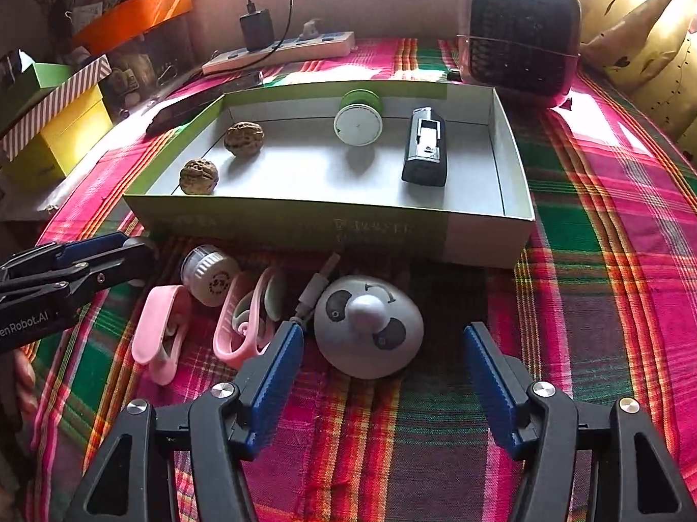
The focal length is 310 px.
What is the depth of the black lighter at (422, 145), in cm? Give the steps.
Actual span ≈ 2.3 cm
Endpoints: (407, 143), (444, 149)
Span in the image = √((444 − 407)² + (149 − 143)²) = 37 px
Depth = focal length × actual span / span in the image = 310 × 2.3 / 37 = 19.3 cm
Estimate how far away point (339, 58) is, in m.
0.386
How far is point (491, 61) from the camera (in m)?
0.240
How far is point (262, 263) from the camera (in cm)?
15.9
